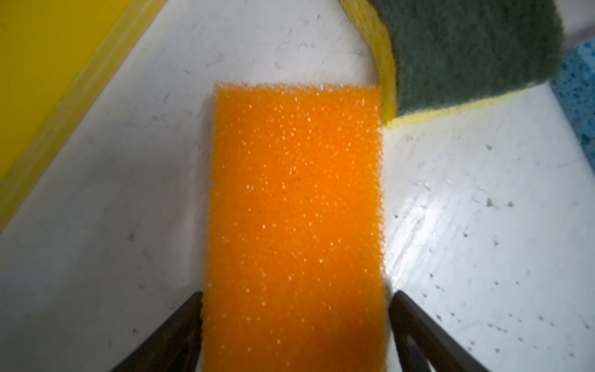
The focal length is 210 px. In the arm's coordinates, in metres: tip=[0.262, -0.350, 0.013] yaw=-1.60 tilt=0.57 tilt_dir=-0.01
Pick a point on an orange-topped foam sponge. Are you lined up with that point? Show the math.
Orange-topped foam sponge: at (323, 198)
Where the gripper would land: (296, 299)
Error right in the picture ≈ 0.011 m
Error up in the picture ≈ 0.042 m
Picture right, in the arm's axes = (cos(yaw), sin(yaw)) = (cos(-1.60), sin(-1.60)) = (-0.029, -1.000)
Picture up, in the arm's axes = (-sin(yaw), cos(yaw)) = (1.000, -0.029)
Move = error right × picture right + error up × picture up = 0.011 × (-0.029, -1.000) + 0.042 × (1.000, -0.029) = (0.042, -0.012) m
New position = tip + move = (0.262, -0.350) + (0.042, -0.012) = (0.304, -0.362) m
Length of the move = √(0.042² + (-0.012)²) = 0.044 m
Lined up (within 0.02 m)? 0.044 ≥ 0.02, so no
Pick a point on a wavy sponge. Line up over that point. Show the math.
Wavy sponge: at (457, 53)
Where the gripper would land: (296, 299)
Error right in the picture ≈ 0.065 m
Error up in the picture ≈ 0.095 m
Picture right, in the arm's axes = (cos(yaw), sin(yaw)) = (cos(-1.60), sin(-1.60)) = (-0.029, -1.000)
Picture up, in the arm's axes = (-sin(yaw), cos(yaw)) = (1.000, -0.029)
Move = error right × picture right + error up × picture up = 0.065 × (-0.029, -1.000) + 0.095 × (1.000, -0.029) = (0.093, -0.068) m
New position = tip + move = (0.262, -0.350) + (0.093, -0.068) = (0.355, -0.418) m
Length of the move = √(0.093² + (-0.068)²) = 0.115 m
Already lined up (within 0.02 m)? 0.115 ≥ 0.02, so no
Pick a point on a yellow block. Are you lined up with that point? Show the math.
Yellow block: at (67, 42)
Where the gripper would land: (296, 299)
Error right in the picture ≈ -0.105 m
Error up in the picture ≈ 0.111 m
Picture right, in the arm's axes = (cos(yaw), sin(yaw)) = (cos(-1.60), sin(-1.60)) = (-0.029, -1.000)
Picture up, in the arm's axes = (-sin(yaw), cos(yaw)) = (1.000, -0.029)
Move = error right × picture right + error up × picture up = -0.105 × (-0.029, -1.000) + 0.111 × (1.000, -0.029) = (0.114, 0.102) m
New position = tip + move = (0.262, -0.350) + (0.114, 0.102) = (0.376, -0.248) m
Length of the move = √(0.114² + 0.102²) = 0.153 m
Lined up (within 0.02 m)? 0.153 ≥ 0.02, so no
